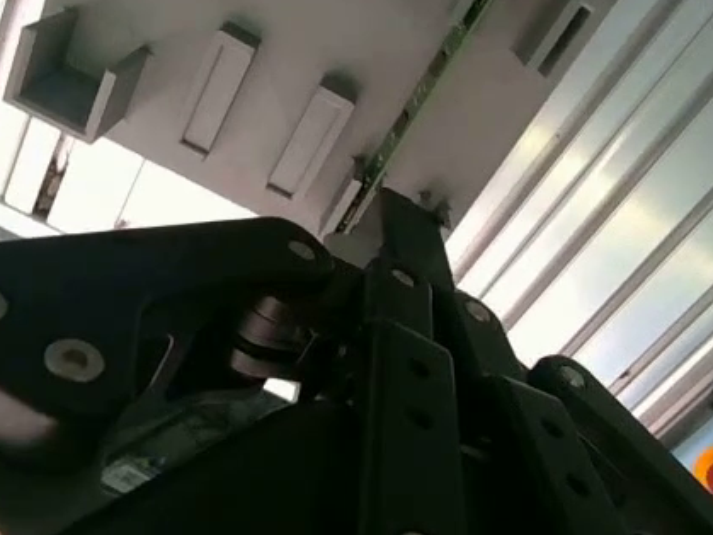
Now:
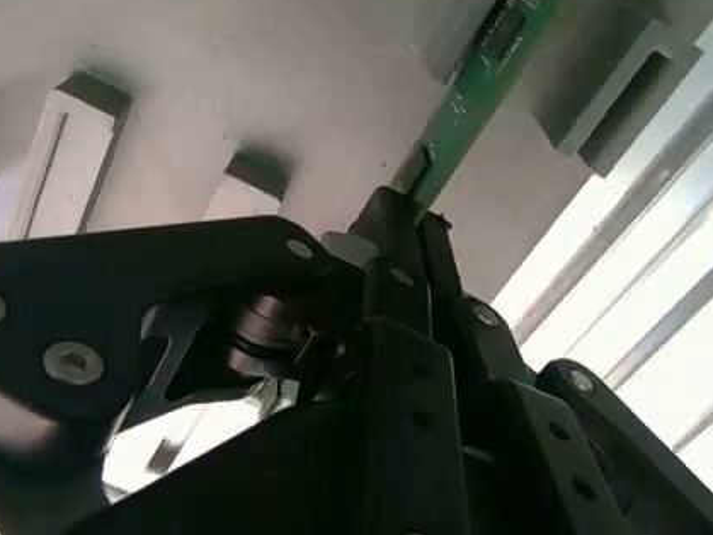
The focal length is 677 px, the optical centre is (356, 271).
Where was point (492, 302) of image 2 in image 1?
[487, 185]
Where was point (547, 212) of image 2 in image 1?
[522, 117]
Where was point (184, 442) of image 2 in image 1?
hidden
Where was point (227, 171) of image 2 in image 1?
[320, 84]
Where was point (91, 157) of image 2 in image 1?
[234, 76]
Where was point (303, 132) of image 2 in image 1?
[367, 62]
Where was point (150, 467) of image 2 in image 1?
hidden
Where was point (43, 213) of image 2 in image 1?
[198, 115]
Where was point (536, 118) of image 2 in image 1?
[512, 50]
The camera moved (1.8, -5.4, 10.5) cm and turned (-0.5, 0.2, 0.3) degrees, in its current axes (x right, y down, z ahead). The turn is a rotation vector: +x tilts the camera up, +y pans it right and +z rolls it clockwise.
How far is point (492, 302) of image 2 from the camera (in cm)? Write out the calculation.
Match in image 1: (487, 185)
Lens distortion: small
Without the rotation = (487, 185) rotated by (0.5, -0.2, -0.3) degrees = (484, 178)
Parallax in y = 178 - 302 = -124 px
Pixels from centre = 178 - 271 = -93 px
Depth = (focal length * move down - pixels from centre * move ahead) / parallax = (677 * (-5.4) - (-93) * 10.5) / (-124) = (-3655.8 - (-976.5)) / (-124) = -2679.3 / (-124) = 21.6 cm
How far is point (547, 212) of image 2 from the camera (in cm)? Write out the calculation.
Match in image 1: (522, 117)
Lens distortion: small
Without the rotation = (522, 117) rotated by (0.5, -0.2, -0.3) degrees = (519, 110)
Parallax in y = 110 - 212 = -102 px
Pixels from centre = 110 - 271 = -161 px
Depth = (focal length * move down - pixels from centre * move ahead) / parallax = (677 * (-5.4) - (-161) * 10.5) / (-102) = (-3655.8 - (-1690.5)) / (-102) = -1965.3 / (-102) = 19.3 cm
